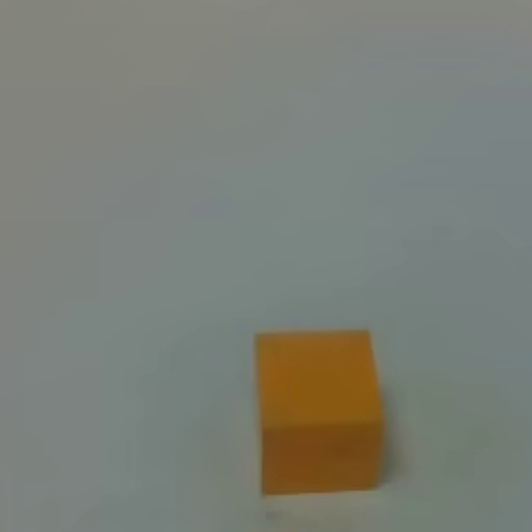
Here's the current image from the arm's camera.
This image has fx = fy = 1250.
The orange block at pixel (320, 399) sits 41.3 centimetres from the camera.
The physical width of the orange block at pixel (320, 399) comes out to 4.0 centimetres.
